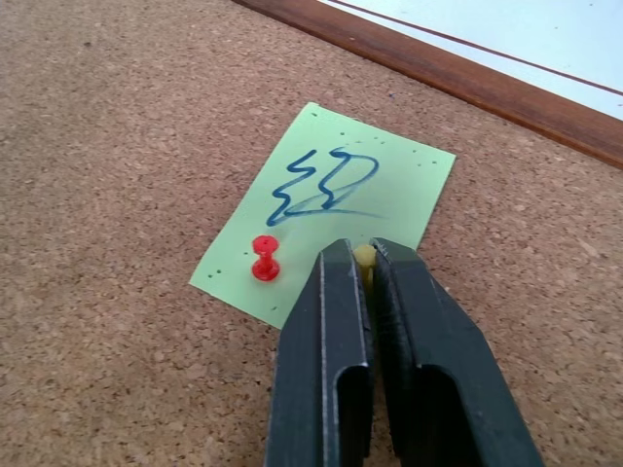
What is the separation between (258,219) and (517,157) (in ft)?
0.283

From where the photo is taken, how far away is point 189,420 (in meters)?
0.088

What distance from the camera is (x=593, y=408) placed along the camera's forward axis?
0.086 metres

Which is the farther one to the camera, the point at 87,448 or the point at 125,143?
the point at 125,143

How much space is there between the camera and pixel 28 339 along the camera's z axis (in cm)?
9.9

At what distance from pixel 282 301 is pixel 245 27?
12.4cm

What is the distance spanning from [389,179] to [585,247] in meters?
0.059

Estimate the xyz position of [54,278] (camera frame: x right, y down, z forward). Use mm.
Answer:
(-71, 14, 107)

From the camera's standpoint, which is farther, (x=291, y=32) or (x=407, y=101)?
(x=291, y=32)

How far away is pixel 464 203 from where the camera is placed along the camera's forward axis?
115 mm

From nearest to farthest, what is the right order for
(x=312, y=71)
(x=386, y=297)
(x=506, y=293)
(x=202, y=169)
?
(x=386, y=297), (x=506, y=293), (x=202, y=169), (x=312, y=71)

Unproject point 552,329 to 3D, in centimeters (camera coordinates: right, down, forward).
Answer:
(6.3, 2.5, 9.5)

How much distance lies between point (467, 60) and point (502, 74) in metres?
0.014

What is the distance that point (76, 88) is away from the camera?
0.148 meters

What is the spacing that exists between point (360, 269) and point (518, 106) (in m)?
0.090

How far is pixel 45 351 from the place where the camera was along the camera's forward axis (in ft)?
0.320

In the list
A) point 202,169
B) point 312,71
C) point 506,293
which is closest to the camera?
point 506,293

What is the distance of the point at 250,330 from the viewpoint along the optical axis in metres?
0.099

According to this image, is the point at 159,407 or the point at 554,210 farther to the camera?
the point at 554,210

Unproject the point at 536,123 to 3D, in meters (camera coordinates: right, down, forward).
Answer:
(0.079, -0.037, 0.127)

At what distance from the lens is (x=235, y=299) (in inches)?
4.03

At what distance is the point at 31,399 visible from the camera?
92 mm
